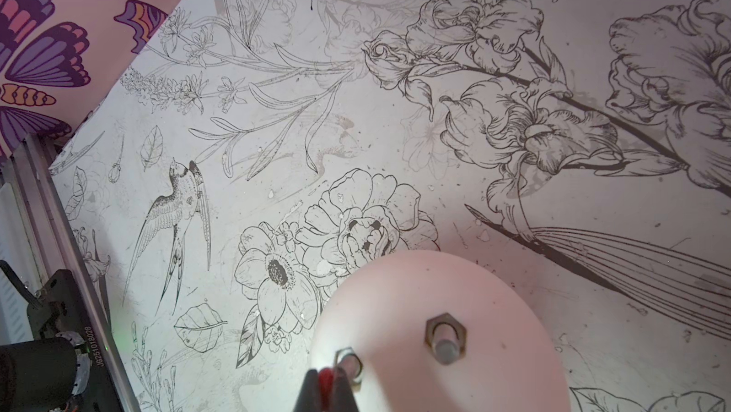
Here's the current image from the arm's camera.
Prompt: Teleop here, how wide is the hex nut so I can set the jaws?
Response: 1.5 centimeters

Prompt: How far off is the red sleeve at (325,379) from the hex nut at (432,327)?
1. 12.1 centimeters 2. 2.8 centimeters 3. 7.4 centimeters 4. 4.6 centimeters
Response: 4.

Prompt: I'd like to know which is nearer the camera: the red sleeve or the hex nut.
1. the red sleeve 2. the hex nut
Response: 1.

